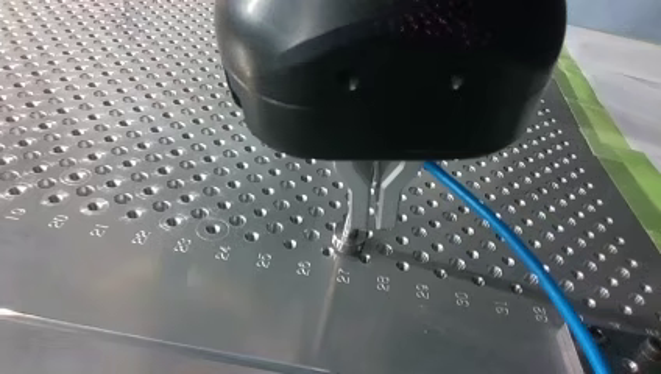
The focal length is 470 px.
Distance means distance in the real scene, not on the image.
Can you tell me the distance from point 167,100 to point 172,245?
14.6cm

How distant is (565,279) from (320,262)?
0.14 meters

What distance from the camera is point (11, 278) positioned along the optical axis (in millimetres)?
199

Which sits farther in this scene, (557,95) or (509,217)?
(557,95)

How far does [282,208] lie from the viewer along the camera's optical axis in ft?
0.89

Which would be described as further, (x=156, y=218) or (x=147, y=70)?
(x=147, y=70)

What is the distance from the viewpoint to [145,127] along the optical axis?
0.30 meters

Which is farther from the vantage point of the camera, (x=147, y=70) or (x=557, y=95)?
(x=557, y=95)

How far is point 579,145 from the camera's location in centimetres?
39.5

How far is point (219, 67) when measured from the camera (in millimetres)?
392

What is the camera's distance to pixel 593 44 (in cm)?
67.1

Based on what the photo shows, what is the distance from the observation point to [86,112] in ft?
1.00

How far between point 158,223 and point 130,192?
0.097ft

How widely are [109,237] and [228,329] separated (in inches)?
3.05

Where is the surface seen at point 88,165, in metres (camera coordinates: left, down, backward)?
(0.138, -0.020, -0.265)

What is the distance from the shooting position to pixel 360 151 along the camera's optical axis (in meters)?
0.09

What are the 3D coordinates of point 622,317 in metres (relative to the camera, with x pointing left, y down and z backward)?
(-0.148, 0.060, -0.246)

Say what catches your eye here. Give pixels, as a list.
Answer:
- blue cable (527,257)
